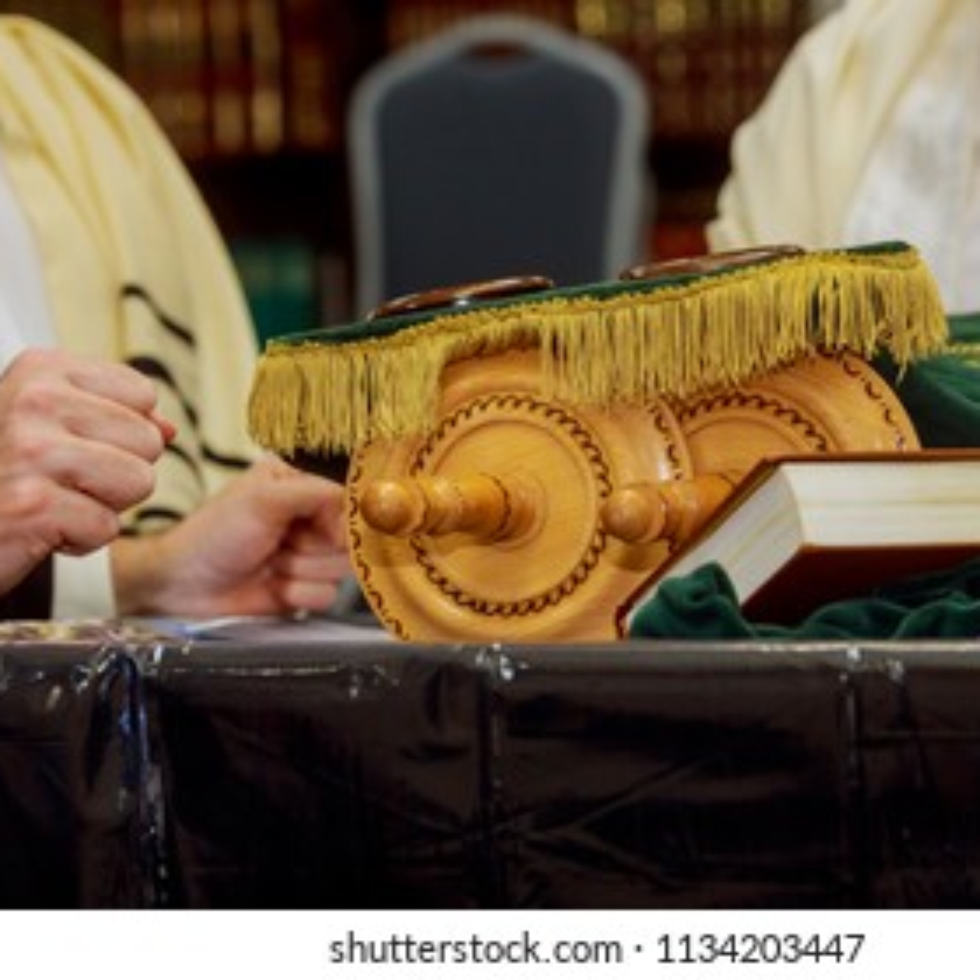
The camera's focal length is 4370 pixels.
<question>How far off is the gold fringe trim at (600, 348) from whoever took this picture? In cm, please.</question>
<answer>182.1</answer>
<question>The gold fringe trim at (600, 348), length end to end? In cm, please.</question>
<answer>29.0</answer>
